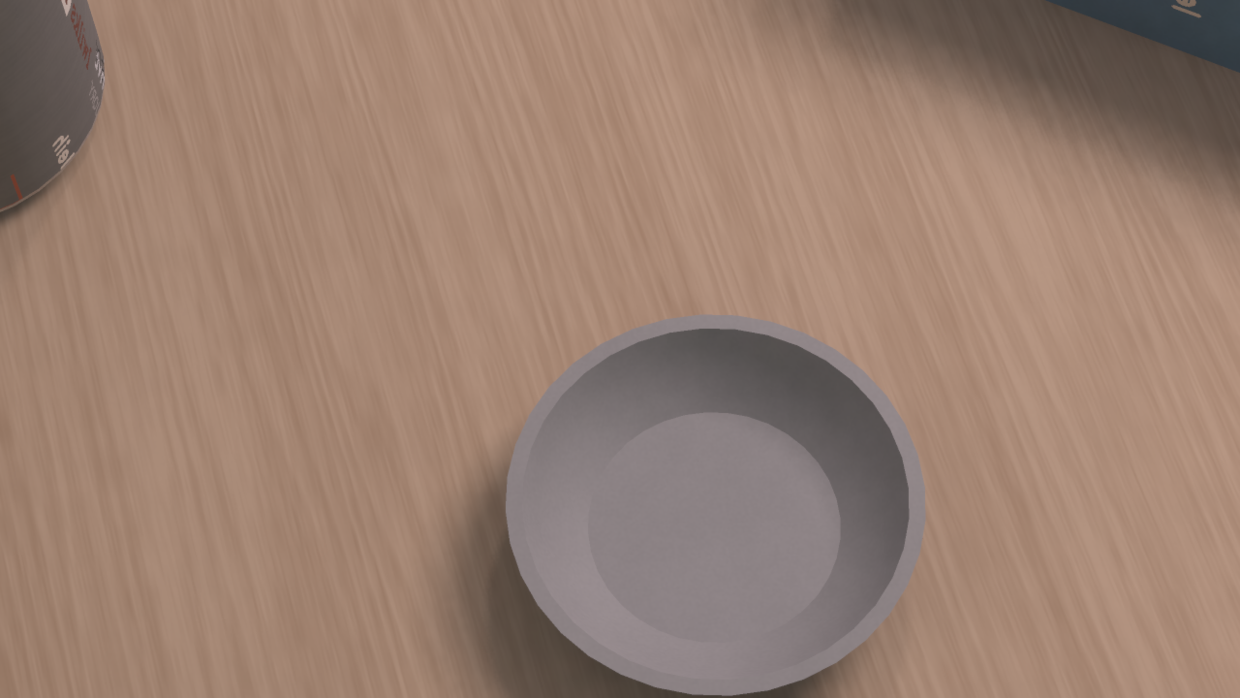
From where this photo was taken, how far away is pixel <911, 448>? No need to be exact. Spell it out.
Twenty inches.
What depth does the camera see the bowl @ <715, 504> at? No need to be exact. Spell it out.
Twenty inches.
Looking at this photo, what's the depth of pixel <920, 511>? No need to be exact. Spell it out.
Twenty inches.
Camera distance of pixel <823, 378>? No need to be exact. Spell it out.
Twenty-one inches.
